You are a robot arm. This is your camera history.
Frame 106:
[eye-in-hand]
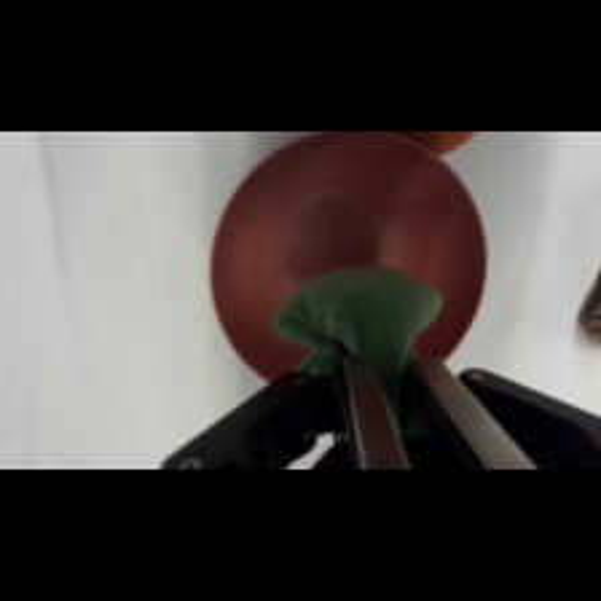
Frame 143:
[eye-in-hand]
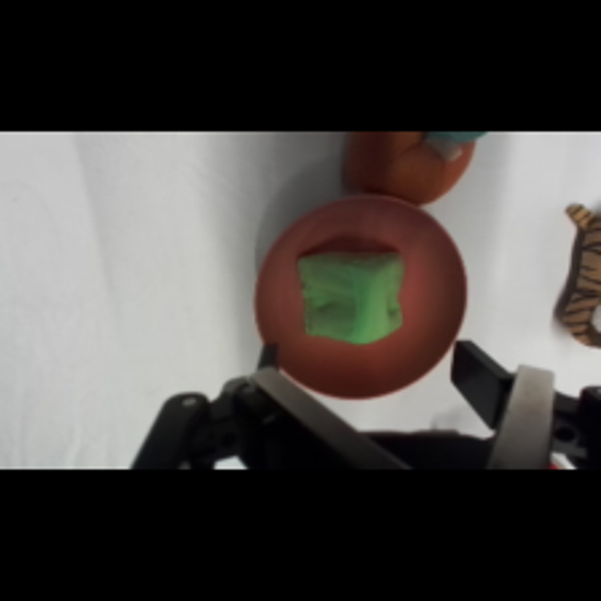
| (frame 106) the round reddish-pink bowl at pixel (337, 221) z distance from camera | 24.8 centimeters. |
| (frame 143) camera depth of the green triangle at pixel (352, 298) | 28.8 centimeters. |
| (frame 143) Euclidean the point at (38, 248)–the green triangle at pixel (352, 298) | 29.5 centimeters. |
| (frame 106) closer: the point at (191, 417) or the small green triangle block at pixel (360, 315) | The small green triangle block at pixel (360, 315). |
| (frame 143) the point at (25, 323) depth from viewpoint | 32.3 centimeters. |
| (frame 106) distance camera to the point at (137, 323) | 27.0 centimeters. |
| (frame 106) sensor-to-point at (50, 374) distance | 27.8 centimeters. |
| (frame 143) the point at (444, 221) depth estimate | 30.9 centimeters. |
